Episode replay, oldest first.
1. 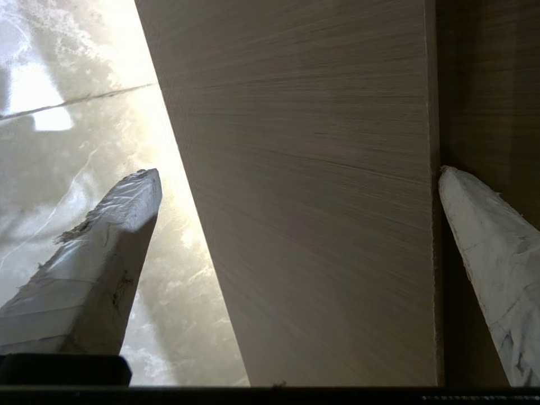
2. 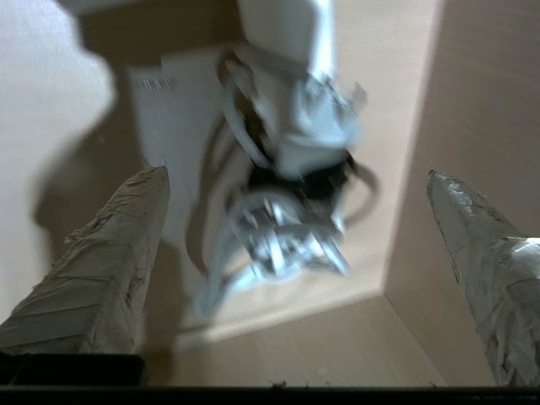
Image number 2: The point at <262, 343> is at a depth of 28.2 cm.
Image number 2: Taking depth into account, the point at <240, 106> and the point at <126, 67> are 5.5 cm apart.
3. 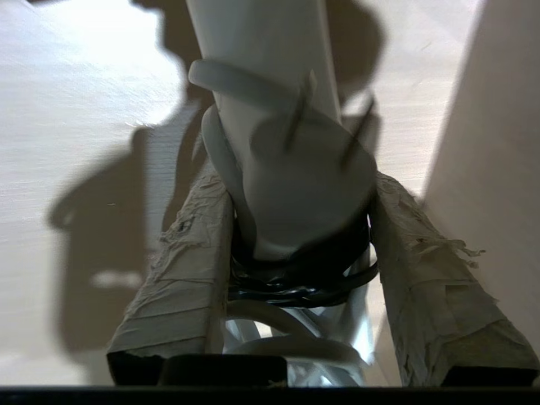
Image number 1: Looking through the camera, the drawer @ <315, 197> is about 17.1 cm away.
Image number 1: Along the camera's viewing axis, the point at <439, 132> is 11.5 cm out.
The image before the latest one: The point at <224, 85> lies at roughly 18.5 cm from the camera.
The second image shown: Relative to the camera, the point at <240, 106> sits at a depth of 18.7 cm.
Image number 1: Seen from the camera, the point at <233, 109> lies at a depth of 20.7 cm.
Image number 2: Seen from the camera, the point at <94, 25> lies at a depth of 15.3 cm.
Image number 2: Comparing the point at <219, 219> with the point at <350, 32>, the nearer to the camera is the point at <350, 32>.
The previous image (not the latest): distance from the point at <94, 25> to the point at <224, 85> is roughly 6.2 cm
